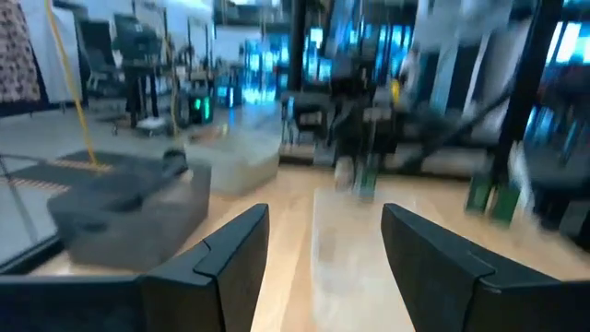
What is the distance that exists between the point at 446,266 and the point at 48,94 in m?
6.257

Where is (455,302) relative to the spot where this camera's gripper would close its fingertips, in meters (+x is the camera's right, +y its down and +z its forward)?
(0.024, 0.010, -0.045)

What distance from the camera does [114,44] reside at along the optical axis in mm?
4385

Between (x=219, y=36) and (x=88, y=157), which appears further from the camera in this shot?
(x=219, y=36)

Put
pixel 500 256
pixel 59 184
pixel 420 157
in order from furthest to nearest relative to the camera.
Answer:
pixel 59 184 > pixel 420 157 > pixel 500 256

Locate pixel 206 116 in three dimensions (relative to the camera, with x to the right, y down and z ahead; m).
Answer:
(-1.505, -0.873, 4.963)

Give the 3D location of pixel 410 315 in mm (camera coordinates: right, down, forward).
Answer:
(33, 42, 86)

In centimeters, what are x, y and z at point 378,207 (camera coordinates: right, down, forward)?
(15.5, 7.2, 57.1)

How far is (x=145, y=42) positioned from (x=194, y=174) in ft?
15.895

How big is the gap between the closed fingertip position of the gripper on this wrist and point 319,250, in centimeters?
33.0

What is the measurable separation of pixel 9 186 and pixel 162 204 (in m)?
2.926

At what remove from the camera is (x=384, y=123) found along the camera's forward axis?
1.750 feet

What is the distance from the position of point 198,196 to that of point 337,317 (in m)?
0.262

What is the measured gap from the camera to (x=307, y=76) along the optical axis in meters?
1.107

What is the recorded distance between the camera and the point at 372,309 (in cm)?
32.4

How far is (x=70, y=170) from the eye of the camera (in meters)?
2.938

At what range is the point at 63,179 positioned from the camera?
2.696m

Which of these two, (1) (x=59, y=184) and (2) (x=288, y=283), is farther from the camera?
(1) (x=59, y=184)

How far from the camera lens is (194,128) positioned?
16.290 ft

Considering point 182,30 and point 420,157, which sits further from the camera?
point 182,30

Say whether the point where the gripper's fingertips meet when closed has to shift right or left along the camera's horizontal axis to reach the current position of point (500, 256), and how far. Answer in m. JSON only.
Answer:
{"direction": "right", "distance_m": 0.035}

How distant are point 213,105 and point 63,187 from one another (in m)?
2.780

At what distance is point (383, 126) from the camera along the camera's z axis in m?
0.536

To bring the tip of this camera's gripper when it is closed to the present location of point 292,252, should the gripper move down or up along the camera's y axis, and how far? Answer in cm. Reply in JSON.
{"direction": "down", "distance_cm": 9.6}

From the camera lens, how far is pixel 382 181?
0.704 m

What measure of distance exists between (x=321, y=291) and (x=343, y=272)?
1.89 inches

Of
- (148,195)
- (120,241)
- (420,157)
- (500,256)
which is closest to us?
(500,256)
